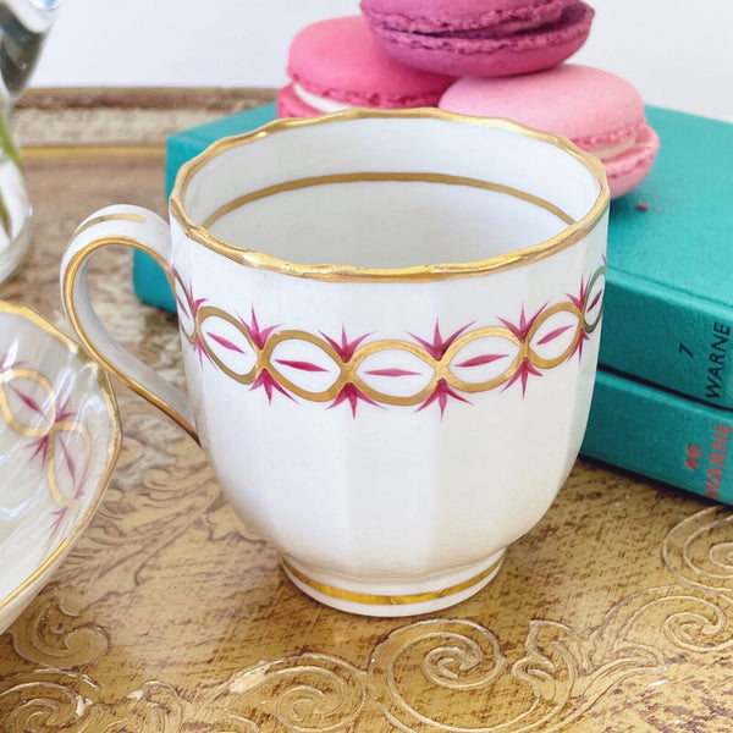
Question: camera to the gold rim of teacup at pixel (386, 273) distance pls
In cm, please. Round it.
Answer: 27cm

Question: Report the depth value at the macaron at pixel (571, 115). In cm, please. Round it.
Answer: 36cm

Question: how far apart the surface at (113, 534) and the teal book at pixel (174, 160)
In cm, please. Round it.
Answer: 10cm

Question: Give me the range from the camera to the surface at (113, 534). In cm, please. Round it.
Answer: 34cm

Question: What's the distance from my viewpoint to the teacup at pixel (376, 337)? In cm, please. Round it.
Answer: 28cm

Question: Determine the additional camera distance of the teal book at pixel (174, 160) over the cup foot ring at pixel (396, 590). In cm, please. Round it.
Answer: 9cm

